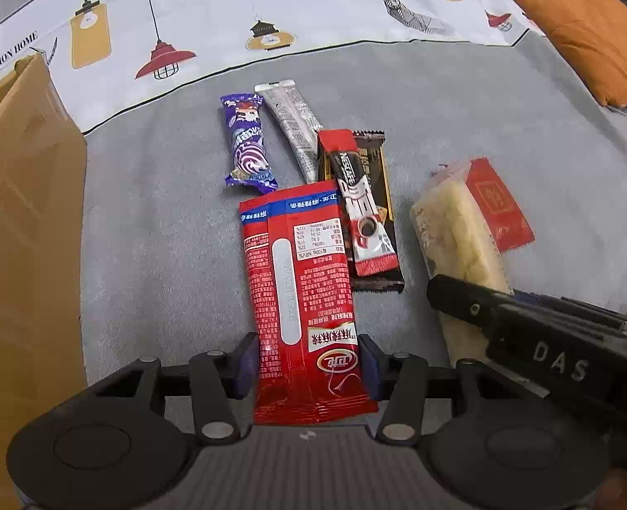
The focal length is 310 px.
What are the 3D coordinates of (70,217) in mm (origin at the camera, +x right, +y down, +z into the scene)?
(-197, -33, 192)

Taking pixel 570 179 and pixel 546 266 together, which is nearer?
pixel 546 266

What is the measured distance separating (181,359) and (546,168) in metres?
0.351

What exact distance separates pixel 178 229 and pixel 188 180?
0.147ft

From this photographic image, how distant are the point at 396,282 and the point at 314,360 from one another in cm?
6.8

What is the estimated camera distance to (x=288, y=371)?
14.1cm

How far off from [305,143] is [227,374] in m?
0.184

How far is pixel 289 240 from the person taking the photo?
171 millimetres

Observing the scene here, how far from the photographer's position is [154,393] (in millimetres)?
73

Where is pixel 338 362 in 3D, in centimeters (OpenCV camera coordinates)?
(1.2, 5.1, 14.0)

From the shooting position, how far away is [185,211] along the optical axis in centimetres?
20.6

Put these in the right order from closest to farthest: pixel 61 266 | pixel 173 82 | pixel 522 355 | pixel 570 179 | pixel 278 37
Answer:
pixel 522 355, pixel 61 266, pixel 570 179, pixel 173 82, pixel 278 37

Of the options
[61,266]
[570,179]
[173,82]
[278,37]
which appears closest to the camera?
[61,266]

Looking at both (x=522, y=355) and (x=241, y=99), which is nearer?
(x=522, y=355)

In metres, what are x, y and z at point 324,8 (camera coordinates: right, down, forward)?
(0.015, -0.358, 0.342)

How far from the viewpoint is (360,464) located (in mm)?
49

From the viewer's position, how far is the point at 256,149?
20.9cm

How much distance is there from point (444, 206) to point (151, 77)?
353 mm

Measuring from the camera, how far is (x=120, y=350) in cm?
15.9

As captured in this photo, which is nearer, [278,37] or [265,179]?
[265,179]

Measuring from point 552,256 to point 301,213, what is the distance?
19.7 centimetres

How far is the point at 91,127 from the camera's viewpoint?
26.5 cm

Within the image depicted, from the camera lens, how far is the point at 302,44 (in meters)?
0.319
